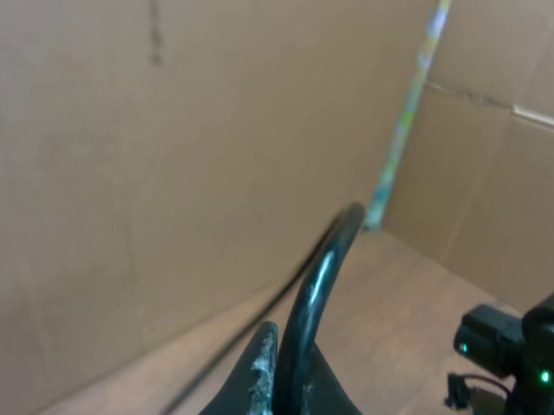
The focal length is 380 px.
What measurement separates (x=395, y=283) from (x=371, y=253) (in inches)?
4.90

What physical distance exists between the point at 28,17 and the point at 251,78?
29.1cm

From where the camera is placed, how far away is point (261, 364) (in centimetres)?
6.9

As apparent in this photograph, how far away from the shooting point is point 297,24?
58.4 centimetres

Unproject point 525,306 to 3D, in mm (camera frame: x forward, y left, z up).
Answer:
(899, -614, -243)

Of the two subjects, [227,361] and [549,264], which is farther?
[549,264]

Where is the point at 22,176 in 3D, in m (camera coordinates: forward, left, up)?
(0.425, 0.285, 0.034)

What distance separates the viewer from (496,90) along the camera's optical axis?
828 mm

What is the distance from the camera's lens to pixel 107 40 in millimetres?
416

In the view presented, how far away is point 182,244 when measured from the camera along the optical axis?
643mm

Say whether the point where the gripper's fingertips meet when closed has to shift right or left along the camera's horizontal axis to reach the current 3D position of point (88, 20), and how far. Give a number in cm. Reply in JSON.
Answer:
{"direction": "left", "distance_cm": 19.8}

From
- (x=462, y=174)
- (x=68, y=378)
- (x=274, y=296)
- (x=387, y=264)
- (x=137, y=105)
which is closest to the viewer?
(x=137, y=105)

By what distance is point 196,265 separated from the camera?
27.21 inches

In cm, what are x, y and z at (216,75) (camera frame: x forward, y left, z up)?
(53.0, 8.5, 18.6)

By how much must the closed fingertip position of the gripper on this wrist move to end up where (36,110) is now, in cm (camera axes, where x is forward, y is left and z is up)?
(30.8, 25.7, 13.8)

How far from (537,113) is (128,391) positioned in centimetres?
96.9

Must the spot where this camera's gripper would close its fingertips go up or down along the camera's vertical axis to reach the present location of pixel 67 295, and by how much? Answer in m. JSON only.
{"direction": "down", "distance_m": 0.091}

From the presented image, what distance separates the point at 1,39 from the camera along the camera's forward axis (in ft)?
1.171

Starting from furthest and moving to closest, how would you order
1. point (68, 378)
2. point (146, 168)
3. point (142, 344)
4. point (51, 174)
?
point (142, 344)
point (68, 378)
point (146, 168)
point (51, 174)

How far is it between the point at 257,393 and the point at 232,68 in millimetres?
538

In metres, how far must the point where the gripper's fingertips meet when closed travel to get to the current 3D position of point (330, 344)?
0.726

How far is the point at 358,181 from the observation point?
0.960m

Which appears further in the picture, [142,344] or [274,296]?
[274,296]

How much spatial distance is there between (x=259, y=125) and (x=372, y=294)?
51.9 centimetres

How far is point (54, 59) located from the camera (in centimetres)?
39.2

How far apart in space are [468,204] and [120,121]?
2.749 feet

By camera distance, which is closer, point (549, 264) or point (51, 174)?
point (51, 174)
